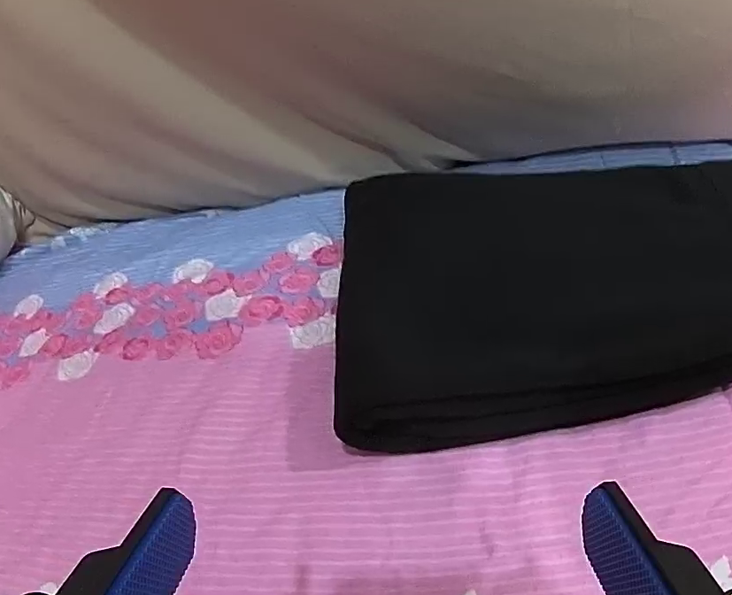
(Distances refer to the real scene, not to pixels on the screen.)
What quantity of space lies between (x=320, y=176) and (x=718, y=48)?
1.166 ft

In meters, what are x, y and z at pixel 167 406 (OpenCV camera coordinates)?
(-0.125, 0.066, 0.323)

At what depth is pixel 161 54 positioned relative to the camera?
0.39 metres

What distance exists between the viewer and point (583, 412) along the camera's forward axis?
246 millimetres

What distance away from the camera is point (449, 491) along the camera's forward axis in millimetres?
240

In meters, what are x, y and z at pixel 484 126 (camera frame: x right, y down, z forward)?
(0.094, -0.140, 0.423)

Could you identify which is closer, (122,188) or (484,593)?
(484,593)

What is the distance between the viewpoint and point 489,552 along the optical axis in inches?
8.32

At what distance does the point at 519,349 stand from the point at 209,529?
0.572ft

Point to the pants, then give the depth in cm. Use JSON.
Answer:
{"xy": [582, 294], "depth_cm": 26.7}

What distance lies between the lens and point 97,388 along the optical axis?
352mm

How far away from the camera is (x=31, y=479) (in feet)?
0.95

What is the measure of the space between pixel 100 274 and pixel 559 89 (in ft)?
1.43

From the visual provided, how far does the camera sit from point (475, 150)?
457mm

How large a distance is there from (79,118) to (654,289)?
0.48 m

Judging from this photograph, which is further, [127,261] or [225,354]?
[127,261]

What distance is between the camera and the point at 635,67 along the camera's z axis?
13.63 inches

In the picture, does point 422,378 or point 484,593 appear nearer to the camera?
point 484,593
